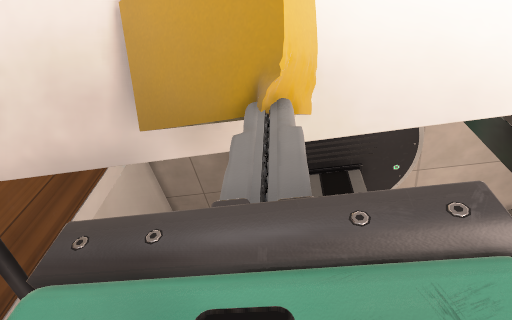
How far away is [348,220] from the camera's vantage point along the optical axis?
0.071m

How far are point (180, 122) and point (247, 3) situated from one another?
82mm

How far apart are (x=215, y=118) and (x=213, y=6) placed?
6.0cm

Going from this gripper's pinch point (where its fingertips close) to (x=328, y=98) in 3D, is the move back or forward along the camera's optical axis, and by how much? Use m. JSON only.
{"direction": "forward", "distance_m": 0.098}

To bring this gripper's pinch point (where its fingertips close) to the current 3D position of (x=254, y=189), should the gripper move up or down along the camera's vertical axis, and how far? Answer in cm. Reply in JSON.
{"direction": "down", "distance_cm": 3.3}

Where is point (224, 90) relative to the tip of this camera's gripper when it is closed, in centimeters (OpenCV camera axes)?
(-2.5, -1.6, 0.8)

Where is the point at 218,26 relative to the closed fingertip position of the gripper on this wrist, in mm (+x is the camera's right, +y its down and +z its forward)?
(-28, -49, 4)

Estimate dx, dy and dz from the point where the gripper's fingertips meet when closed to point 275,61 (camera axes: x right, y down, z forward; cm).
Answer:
(0.1, -2.4, -1.7)

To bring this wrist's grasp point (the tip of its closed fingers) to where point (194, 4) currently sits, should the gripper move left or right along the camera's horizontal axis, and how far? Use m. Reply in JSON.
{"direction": "left", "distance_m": 0.043}

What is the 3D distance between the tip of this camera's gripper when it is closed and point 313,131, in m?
0.126

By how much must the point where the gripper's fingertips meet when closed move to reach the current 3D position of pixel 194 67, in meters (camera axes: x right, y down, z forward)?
(-0.044, -0.032, 0.020)

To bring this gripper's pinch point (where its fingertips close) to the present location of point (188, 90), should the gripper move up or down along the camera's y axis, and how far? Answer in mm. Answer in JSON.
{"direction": "up", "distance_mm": 20}

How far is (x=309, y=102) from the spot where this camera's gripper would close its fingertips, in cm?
2.3

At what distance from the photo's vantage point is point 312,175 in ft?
3.449

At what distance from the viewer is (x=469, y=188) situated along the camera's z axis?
71mm

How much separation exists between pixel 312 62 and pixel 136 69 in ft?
0.409

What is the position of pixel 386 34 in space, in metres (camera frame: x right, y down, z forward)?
(0.096, -0.092, 0.228)

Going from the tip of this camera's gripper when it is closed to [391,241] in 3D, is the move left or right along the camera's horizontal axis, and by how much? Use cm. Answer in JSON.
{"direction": "right", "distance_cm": 2.0}

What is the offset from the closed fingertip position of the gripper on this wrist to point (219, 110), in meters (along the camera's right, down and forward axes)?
(-0.029, -0.005, 0.012)

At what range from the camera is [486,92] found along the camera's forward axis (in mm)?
251
